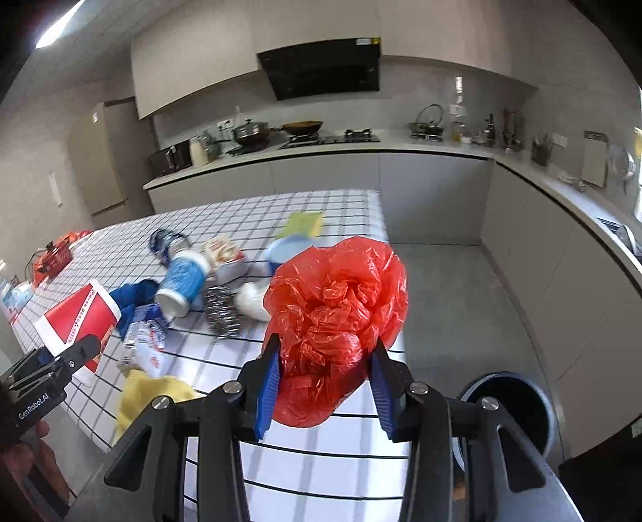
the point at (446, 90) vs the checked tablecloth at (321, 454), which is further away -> The point at (446, 90)
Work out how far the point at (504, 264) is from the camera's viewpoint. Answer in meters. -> 1.354 m
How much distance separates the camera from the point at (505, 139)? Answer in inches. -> 58.0 in
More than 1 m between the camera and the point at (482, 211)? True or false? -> True
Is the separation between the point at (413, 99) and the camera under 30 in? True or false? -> False
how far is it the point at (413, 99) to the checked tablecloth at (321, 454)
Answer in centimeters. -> 223.5 cm
